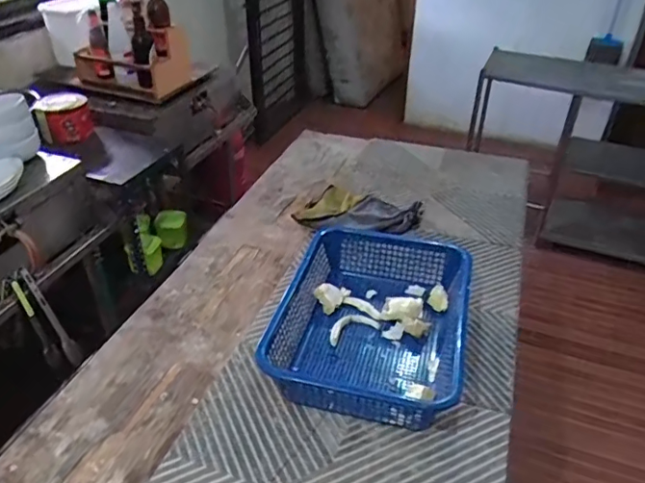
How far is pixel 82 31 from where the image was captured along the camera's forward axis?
5.477ft

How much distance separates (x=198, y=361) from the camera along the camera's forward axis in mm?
790

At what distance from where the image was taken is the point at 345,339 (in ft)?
2.64

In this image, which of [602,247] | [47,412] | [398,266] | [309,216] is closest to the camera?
[47,412]

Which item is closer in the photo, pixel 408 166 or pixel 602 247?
pixel 408 166

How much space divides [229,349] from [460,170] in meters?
0.65

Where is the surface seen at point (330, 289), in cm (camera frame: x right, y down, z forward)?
(1.3, 7.5, 84.9)

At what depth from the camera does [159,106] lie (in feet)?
5.52

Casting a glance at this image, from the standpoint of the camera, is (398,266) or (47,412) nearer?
(47,412)

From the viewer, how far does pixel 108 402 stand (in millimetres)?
729

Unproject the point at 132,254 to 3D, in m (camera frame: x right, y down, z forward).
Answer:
(-0.564, 0.039, 1.591)

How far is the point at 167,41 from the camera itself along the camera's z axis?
1.63m

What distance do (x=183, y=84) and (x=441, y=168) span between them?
3.253ft

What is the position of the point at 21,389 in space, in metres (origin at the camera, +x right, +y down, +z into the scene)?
(-0.753, 0.370, 1.343)

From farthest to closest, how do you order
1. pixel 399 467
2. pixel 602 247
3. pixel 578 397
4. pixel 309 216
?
pixel 602 247 > pixel 578 397 > pixel 309 216 > pixel 399 467

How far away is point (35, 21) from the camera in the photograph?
1997 millimetres

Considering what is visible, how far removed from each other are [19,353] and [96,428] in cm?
76.9

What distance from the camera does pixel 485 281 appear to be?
0.92 metres

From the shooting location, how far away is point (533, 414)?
182.5cm

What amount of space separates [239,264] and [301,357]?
27.9cm

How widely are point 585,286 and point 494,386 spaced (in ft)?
6.28

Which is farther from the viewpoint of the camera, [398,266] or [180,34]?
[180,34]

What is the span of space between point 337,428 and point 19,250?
95.6cm
